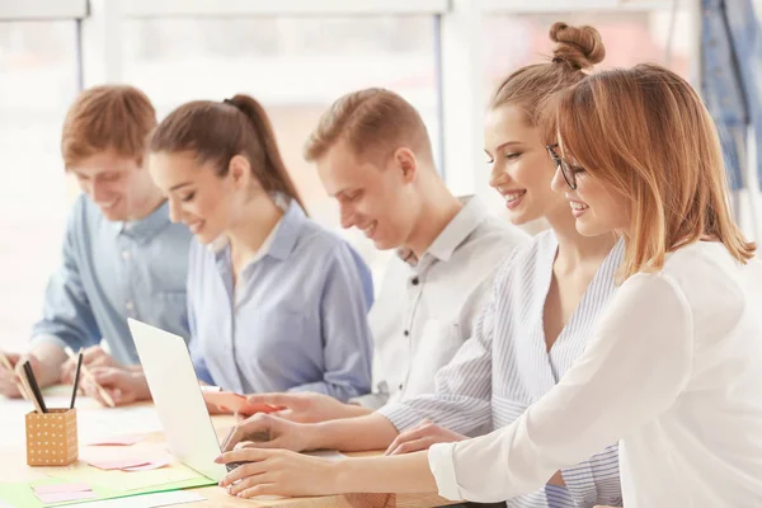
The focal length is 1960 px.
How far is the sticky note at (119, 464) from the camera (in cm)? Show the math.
Edges: (87, 465), (153, 465)
Physical size ≈ 7.9 cm
Size in the image = 153 − 87 = 66 px
Distance = focal length × physical size ÷ size in the image = 1960 × 7.9 ÷ 66 = 234.6 cm
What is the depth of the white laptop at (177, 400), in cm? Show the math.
Edges: (154, 326), (203, 475)
Physical size ≈ 18.3 cm
Size in the image = √((203 − 154)² + (475 − 326)²) = 157 px
Distance = focal length × physical size ÷ size in the image = 1960 × 18.3 ÷ 157 = 228.5 cm
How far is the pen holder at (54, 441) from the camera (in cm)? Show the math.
Edges: (52, 408), (52, 466)
Physical size ≈ 7.1 cm
Size in the image = 466 − 408 = 58 px
Distance = focal length × physical size ÷ size in the image = 1960 × 7.1 ÷ 58 = 239.9 cm
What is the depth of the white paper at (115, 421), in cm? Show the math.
Edges: (78, 427), (159, 419)
Physical size ≈ 10.9 cm
Size in the image = √((159 − 78)² + (427 − 419)²) = 81 px
Distance = focal length × physical size ÷ size in the image = 1960 × 10.9 ÷ 81 = 263.8 cm
